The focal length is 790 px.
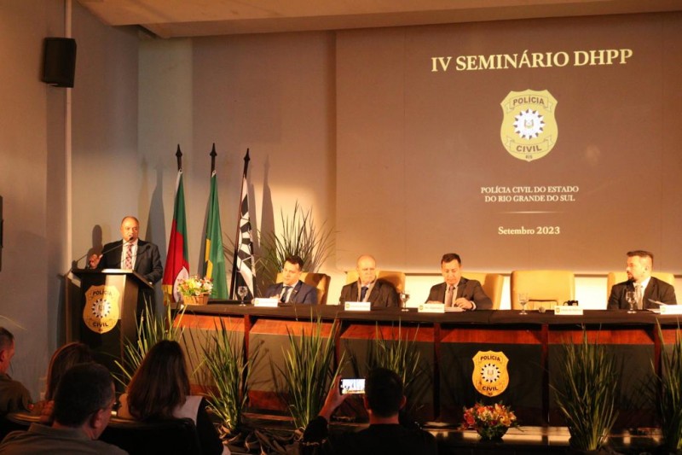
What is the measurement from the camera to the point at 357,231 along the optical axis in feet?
23.9

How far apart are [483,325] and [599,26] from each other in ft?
12.0

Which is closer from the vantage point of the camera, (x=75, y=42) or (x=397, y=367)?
(x=397, y=367)

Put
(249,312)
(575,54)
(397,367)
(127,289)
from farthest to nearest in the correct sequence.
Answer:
(575,54) > (127,289) > (249,312) > (397,367)

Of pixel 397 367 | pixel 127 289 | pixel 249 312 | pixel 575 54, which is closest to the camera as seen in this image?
pixel 397 367

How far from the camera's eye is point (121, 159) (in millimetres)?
7434

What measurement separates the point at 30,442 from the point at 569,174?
19.0ft

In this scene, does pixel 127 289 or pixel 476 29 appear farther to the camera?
pixel 476 29

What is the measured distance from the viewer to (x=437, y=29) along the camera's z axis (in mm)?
7172

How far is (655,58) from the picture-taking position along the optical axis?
22.3 ft

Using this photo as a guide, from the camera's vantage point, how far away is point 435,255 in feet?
23.4

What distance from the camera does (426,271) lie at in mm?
7160

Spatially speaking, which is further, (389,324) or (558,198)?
(558,198)

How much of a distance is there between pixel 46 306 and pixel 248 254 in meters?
1.79

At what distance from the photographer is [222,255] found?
7395 mm

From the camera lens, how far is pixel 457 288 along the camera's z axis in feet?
18.9

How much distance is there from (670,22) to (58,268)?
18.2ft

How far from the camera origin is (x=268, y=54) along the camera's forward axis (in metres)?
7.65

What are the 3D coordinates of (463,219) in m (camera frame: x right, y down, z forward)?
(1.10, -0.07, 7.11)

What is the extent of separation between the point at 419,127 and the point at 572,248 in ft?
5.67

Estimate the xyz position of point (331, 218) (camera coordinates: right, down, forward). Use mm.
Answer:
(-93, -89, 7531)

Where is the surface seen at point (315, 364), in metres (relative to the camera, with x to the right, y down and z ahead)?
(-0.14, 0.74, 4.27)

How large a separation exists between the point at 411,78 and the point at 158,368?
16.5 ft
